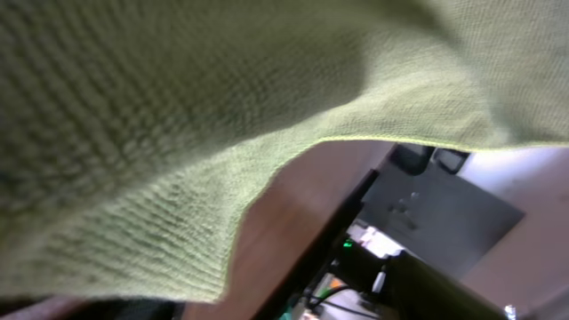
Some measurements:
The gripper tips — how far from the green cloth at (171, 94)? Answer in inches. Around 2.6 in.
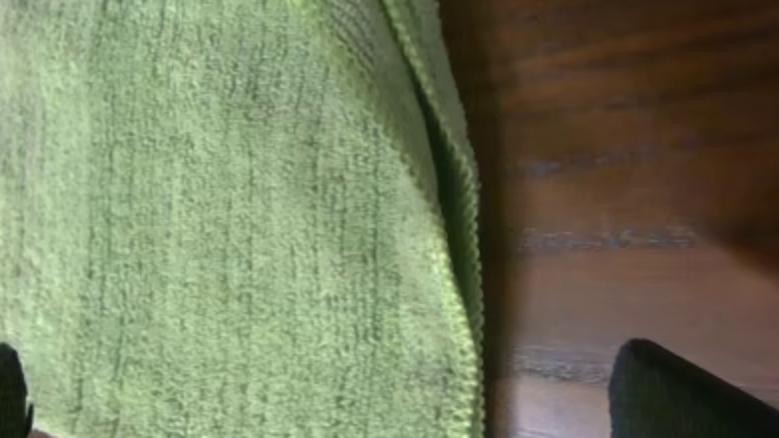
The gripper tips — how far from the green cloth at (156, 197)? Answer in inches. Around 4.5 in.
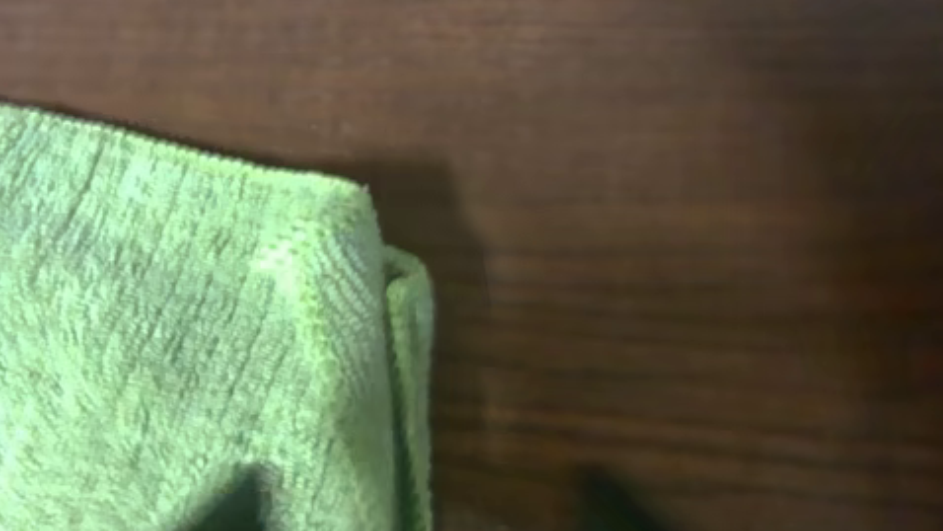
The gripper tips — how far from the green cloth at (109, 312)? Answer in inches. Around 3.4 in.
